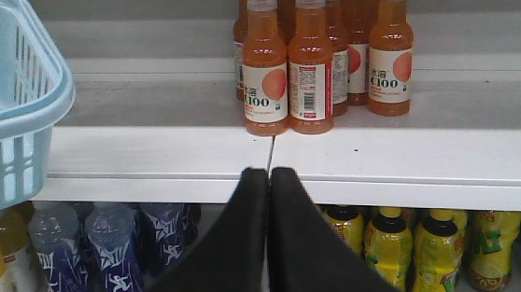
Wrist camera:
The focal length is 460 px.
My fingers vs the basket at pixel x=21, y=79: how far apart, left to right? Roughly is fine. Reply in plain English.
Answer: Roughly 25cm left for the basket at pixel x=21, y=79.
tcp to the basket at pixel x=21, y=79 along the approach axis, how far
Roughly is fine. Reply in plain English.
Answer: The basket at pixel x=21, y=79 is 35cm ahead.
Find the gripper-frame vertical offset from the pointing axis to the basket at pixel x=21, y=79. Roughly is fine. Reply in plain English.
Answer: The gripper should go 9cm down.
